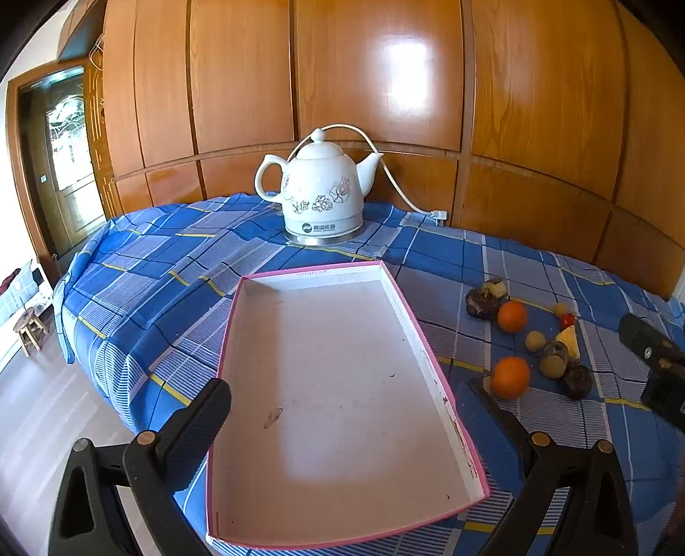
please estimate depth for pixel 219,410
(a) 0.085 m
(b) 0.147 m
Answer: a
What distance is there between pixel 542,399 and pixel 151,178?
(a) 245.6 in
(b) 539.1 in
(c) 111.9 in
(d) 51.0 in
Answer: d
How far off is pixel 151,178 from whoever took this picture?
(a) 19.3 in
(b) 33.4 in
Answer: b
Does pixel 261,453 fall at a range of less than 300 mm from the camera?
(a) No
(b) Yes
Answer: b
